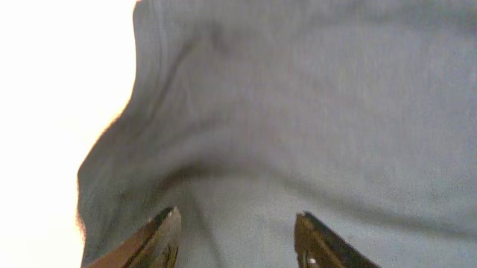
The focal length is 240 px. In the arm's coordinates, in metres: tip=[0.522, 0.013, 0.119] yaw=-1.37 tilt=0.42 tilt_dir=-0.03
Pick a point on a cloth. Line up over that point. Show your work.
Cloth: at (300, 111)
Going straight down, the gripper lands at: (224, 165)
Offset right in the picture ≈ 0.069 m
Offset up in the picture ≈ 0.050 m
Picture right, in the arm's axes = (cos(yaw), sin(yaw)) = (cos(-1.37), sin(-1.37)) = (0.199, -0.980)
Picture up, in the arm's axes = (-sin(yaw), cos(yaw)) = (0.980, 0.199)
Move = offset right × picture right + offset up × picture up = 0.069 × (0.199, -0.980) + 0.050 × (0.980, 0.199) = (0.063, -0.058) m
Target = tip + move = (0.522, 0.013) + (0.063, -0.058) = (0.585, -0.045) m
Distance to move = √(0.063² + (-0.058)²) = 0.086 m
Lined up already (within 0.02 m)? 0.086 ≥ 0.02, so no
